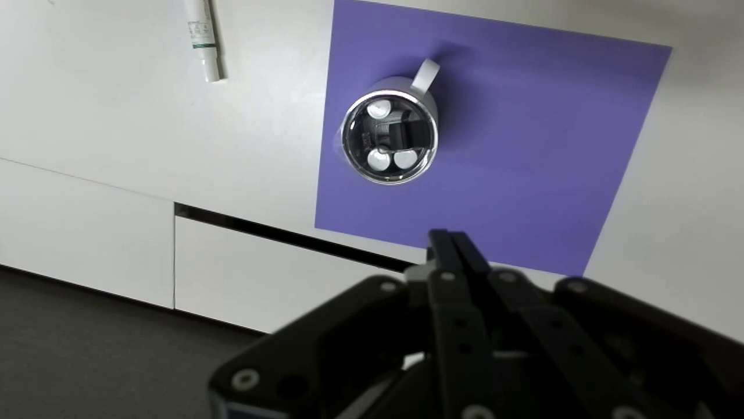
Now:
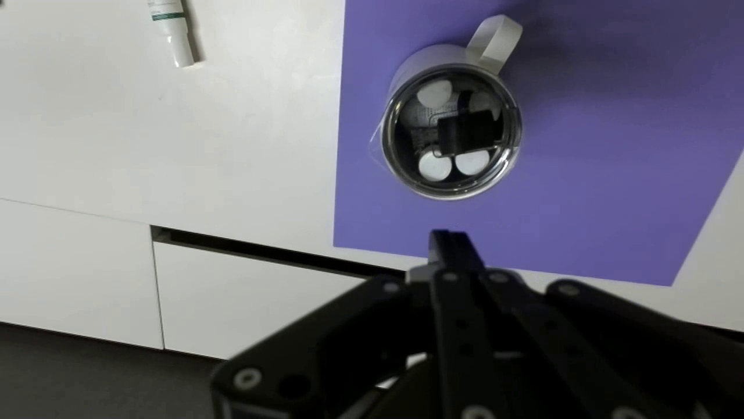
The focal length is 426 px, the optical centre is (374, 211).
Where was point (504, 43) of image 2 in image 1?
[426, 77]
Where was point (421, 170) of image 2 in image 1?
[369, 162]
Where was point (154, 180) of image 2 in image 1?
[181, 165]
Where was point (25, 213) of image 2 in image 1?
[79, 186]
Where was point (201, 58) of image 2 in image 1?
[225, 76]
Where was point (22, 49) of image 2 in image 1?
[96, 62]
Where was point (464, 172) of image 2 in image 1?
[399, 165]
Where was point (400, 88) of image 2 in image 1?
[355, 105]
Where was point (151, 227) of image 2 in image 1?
[175, 204]
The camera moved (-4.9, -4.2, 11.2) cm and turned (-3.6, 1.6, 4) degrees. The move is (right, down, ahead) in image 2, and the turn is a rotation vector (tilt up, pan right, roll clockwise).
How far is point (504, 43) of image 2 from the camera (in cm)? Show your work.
In image 1: (426, 77)
Lens distortion: small
Corrected for the turn = (426, 77) rotated by (3.6, -1.6, -4) degrees = (404, 44)
Parallax in x = 404 − 504 = -100 px
Pixels from centre = 404 − 374 = 30 px
Depth = (focal length × move right − pixels from centre × move ahead) ÷ parallax = (426 × (-4.9) − 30 × 11.2) ÷ (-100) = (-2087.4 − 336) ÷ (-100) = -2423.4 ÷ (-100) = 24.2 cm
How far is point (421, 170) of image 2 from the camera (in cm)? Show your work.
In image 1: (369, 162)
Lens distortion: small
Corrected for the turn = (369, 162) rotated by (3.6, -1.6, -4) degrees = (353, 136)
Parallax in x = 353 − 421 = -68 px
Pixels from centre = 353 − 374 = -21 px
Depth = (focal length × move right − pixels from centre × move ahead) ÷ parallax = (426 × (-4.9) − (-21) × 11.2) ÷ (-68) = (-2087.4 − (-235.2)) ÷ (-68) = -1852.2 ÷ (-68) = 27.2 cm
